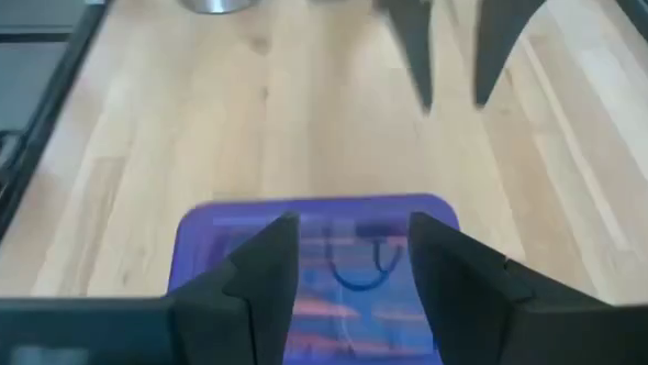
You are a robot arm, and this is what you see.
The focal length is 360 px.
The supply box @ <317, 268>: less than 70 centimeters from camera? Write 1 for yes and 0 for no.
1
